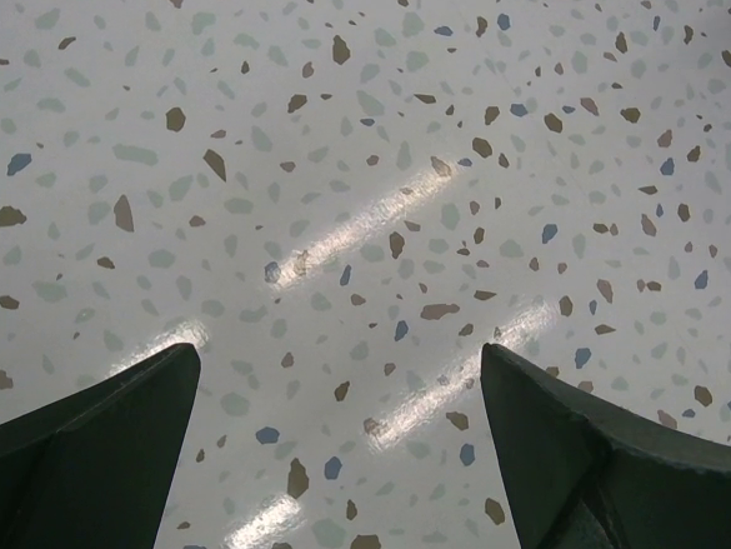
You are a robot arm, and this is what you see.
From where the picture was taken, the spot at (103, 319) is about thirty-three centimetres away.
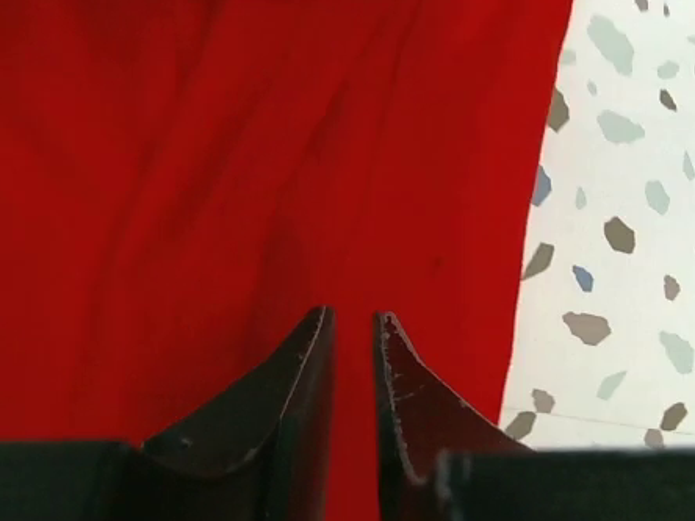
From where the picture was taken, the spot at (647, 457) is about three centimetres away.
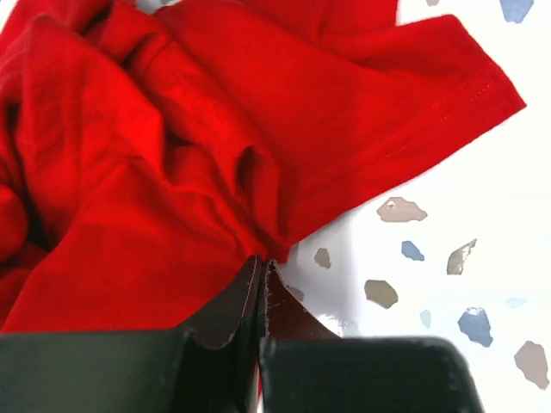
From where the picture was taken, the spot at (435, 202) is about fifteen centimetres away.
